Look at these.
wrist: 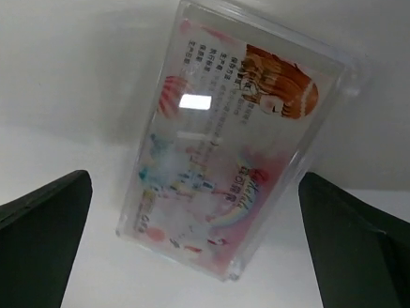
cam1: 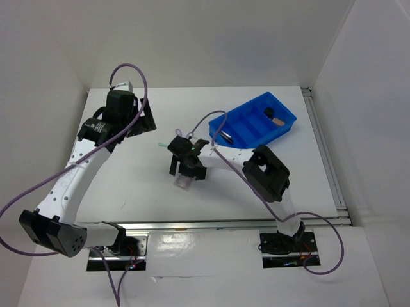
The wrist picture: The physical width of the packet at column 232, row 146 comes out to 7 centimeters.
